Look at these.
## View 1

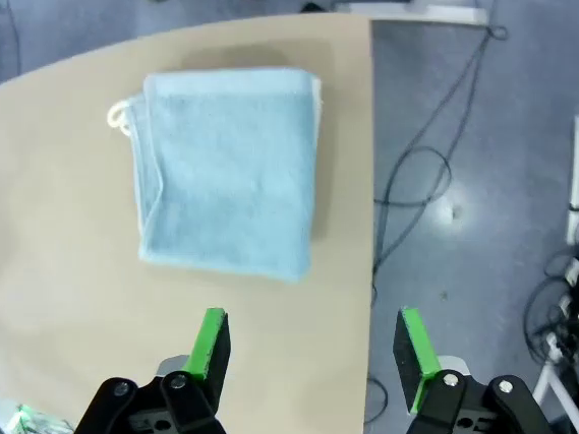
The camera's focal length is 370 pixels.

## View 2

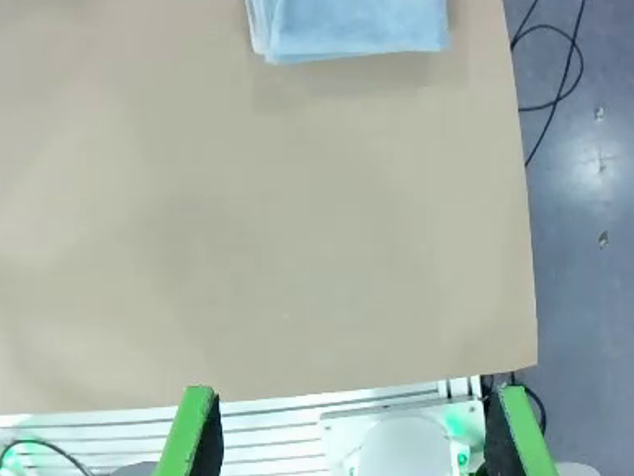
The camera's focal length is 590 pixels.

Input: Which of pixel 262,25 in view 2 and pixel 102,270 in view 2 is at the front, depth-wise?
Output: Pixel 262,25 in view 2.
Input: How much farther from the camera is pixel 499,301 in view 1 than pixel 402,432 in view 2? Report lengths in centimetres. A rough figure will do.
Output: 49 centimeters.
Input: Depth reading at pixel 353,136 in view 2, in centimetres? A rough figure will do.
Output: ~58 centimeters.
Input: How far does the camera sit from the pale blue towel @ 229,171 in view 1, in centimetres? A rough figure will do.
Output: ~32 centimeters.
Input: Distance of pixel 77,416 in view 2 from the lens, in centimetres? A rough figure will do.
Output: ~91 centimeters.
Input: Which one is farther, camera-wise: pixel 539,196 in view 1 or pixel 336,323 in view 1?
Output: Pixel 539,196 in view 1.
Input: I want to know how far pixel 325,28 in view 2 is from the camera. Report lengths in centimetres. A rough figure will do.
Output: ~51 centimeters.
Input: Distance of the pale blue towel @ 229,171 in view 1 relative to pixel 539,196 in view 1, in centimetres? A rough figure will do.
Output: ~130 centimeters.
